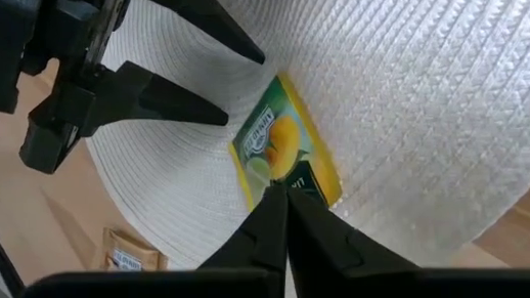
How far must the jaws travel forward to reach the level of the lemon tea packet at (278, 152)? 2.9 inches
